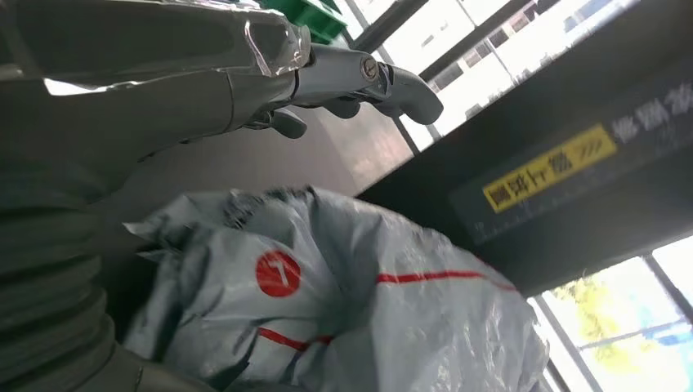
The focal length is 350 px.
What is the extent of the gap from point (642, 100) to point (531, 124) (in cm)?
6.8

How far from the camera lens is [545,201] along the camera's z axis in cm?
27.0

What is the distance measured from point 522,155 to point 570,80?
6.2 centimetres

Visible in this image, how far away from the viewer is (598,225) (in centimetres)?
25.4

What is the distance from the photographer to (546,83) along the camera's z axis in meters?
0.26

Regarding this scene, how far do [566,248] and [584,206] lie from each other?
0.113ft

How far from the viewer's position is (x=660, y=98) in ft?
0.75

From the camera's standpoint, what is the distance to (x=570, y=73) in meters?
0.25

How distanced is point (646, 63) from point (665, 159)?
6.5 centimetres

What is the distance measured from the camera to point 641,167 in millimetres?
238

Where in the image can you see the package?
(328, 303)

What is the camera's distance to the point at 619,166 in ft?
0.80

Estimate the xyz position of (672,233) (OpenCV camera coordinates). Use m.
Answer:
(0.218, 0.023, 0.234)

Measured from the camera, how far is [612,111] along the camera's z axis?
0.798ft

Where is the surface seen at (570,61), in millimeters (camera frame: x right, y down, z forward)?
(162, -100, 253)
